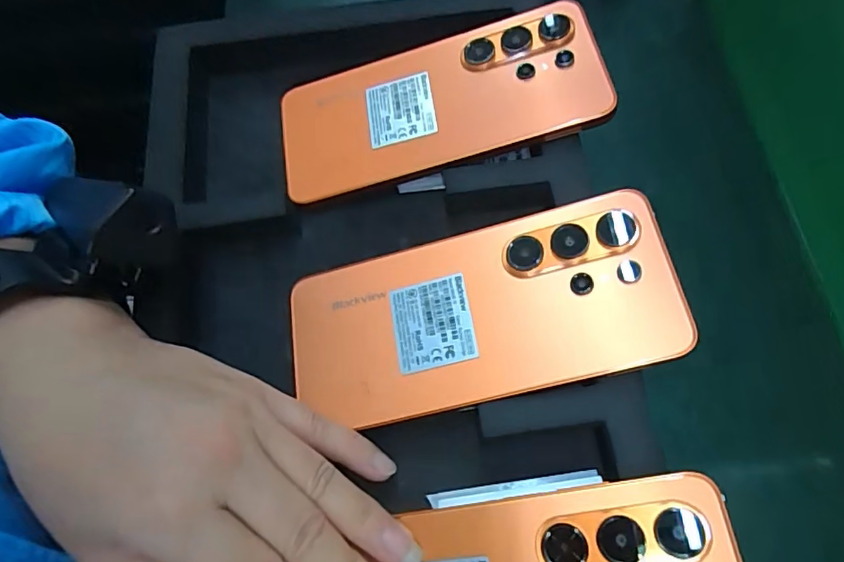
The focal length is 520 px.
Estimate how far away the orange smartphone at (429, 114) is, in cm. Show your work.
Edges: (285, 160), (602, 57)
Real size parallel to the image plane: about 17.4 cm
Size in the image = sqrt((602 - 285)^2 + (160 - 57)^2) = 333 px
Distance = focal length * real size / size in the image = 520 * 17.4 / 333 = 27.2 cm
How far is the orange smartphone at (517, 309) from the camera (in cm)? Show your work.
Edges: (294, 378), (675, 271)
Real size parallel to the image plane: about 17.3 cm
Size in the image = sqrt((675 - 294)^2 + (378 - 271)^2) = 396 px
Distance = focal length * real size / size in the image = 520 * 17.3 / 396 = 22.7 cm
